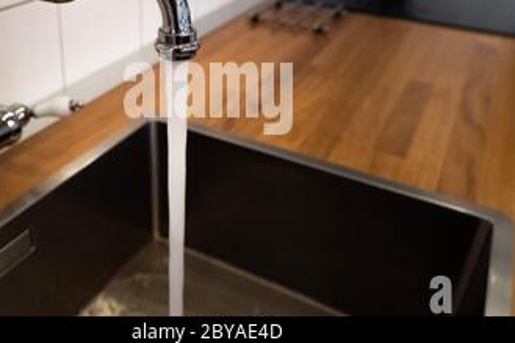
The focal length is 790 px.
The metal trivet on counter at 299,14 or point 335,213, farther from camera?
metal trivet on counter at 299,14

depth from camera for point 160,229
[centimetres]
107.9

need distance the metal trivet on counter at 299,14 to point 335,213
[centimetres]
61.5

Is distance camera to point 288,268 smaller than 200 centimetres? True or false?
true

